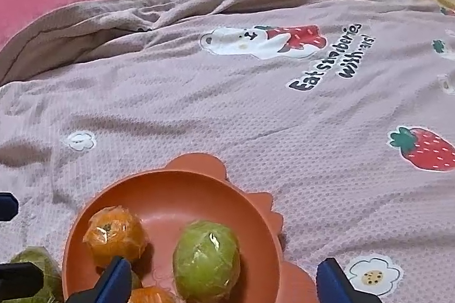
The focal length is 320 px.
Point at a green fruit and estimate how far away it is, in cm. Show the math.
Location: (205, 261)
Endpoints: (194, 301), (219, 223)
Size in the image = √((219 - 194)² + (301 - 223)²) = 82 px
Physical size ≈ 4.6 cm
Distance from the camera = focal length · physical size / size in the image = 320 · 4.6 / 82 = 18.0 cm
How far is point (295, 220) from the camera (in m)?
0.209
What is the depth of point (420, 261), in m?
0.171
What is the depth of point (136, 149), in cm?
26.8
